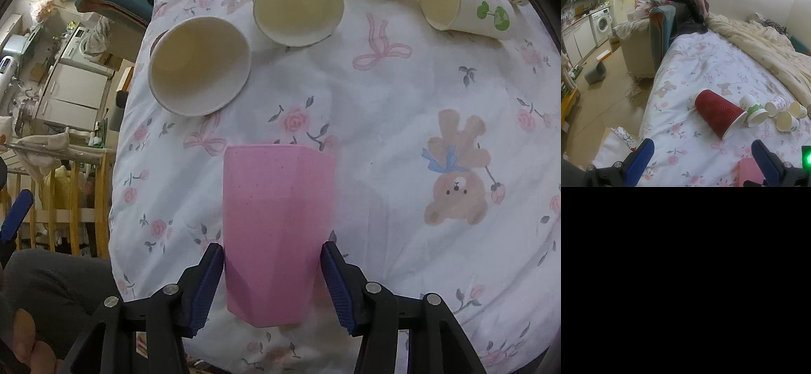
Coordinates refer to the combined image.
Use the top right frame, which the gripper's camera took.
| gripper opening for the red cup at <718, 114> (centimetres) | 7 |
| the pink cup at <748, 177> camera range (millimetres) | 200 |
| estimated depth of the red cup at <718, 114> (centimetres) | 25 |
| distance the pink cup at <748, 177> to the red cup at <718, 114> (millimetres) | 159 |
